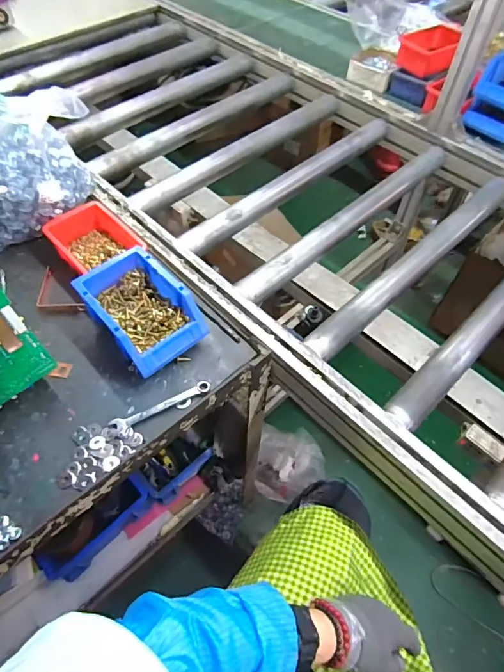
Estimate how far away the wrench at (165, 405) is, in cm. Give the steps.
Edges: (111, 428), (210, 385)
Actual span across the view ≈ 13.3 cm
Span in pixels = √((210 - 111)² + (428 - 385)²) = 108 px
Focal length ≈ 430 px
Distance from the camera = focal length · actual span / span in pixels = 430 · 13.3 / 108 = 53.0 cm
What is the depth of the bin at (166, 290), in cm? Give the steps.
Edges: (108, 260), (176, 358)
Actual span across the view ≈ 16.0 cm
Span in pixels = √((176 - 108)² + (358 - 260)²) = 119 px
Distance from the camera = focal length · actual span / span in pixels = 430 · 16.0 / 119 = 57.8 cm
